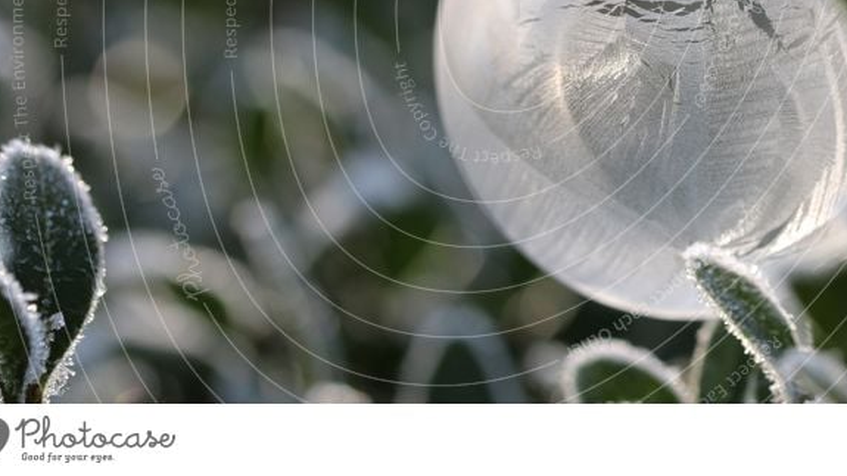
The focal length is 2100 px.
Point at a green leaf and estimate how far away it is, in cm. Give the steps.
Position in the image: (47, 243)
Edges: (27, 143), (59, 388)
Size in the image = sqrt((59 - 27)^2 + (388 - 143)^2) = 247 px
Real size: about 1.9 cm
Depth = focal length * real size / size in the image = 2100 * 1.9 / 247 = 16.2 cm
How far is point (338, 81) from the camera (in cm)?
24.3
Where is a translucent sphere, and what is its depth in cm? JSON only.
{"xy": [679, 37], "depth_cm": 19.3}
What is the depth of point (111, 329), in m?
0.219
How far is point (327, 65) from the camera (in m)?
0.245
